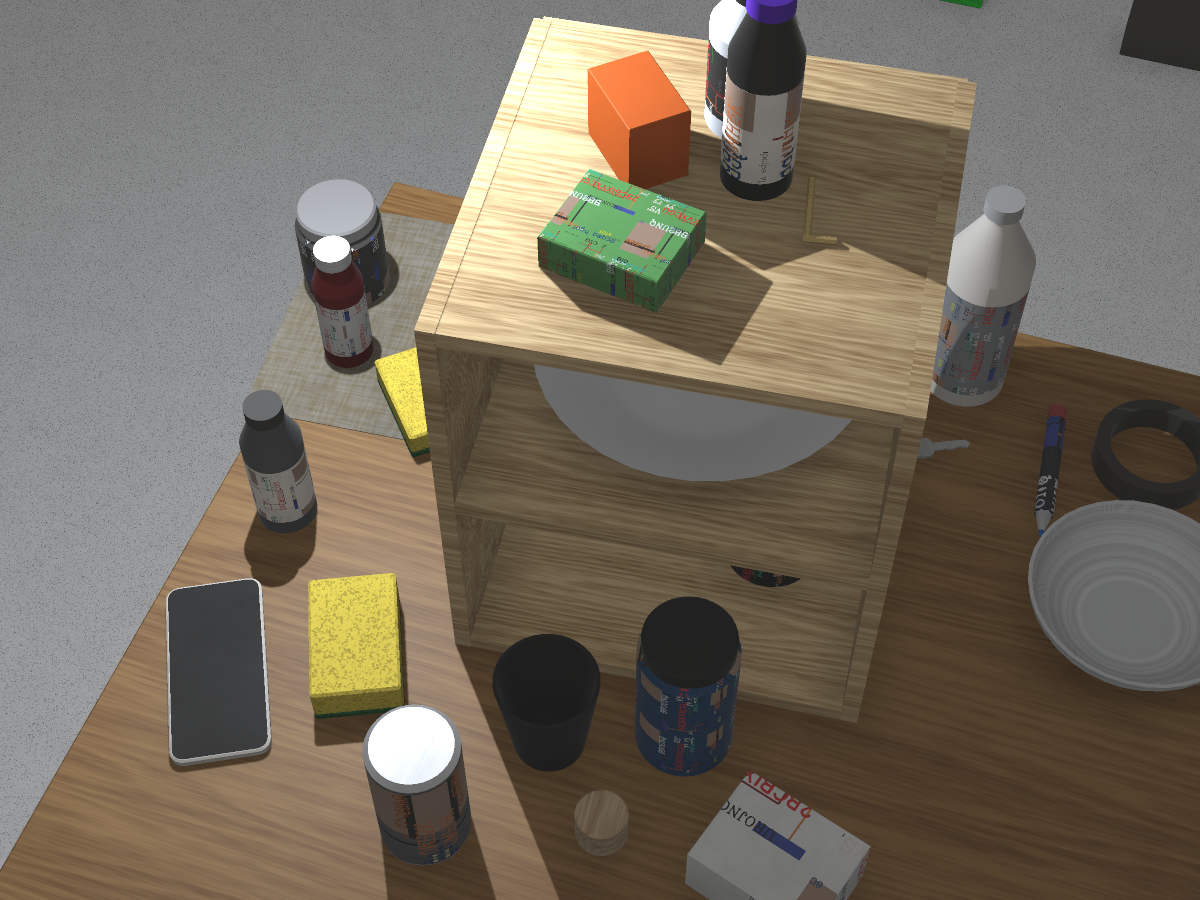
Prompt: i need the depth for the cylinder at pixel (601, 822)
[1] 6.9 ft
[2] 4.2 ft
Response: 2

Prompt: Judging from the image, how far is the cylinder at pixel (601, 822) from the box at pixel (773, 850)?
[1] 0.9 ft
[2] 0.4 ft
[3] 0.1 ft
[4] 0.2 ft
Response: 2

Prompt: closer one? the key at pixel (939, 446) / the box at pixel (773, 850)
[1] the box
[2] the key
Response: 1

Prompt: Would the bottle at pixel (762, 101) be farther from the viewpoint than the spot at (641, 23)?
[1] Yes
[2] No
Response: 2

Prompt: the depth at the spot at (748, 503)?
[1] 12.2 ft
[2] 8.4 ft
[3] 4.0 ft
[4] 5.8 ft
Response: 3

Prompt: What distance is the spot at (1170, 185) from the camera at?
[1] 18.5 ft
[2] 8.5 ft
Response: 2

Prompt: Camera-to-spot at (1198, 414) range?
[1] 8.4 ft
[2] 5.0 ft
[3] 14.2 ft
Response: 2

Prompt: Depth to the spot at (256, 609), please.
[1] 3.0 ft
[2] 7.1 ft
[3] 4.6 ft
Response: 3

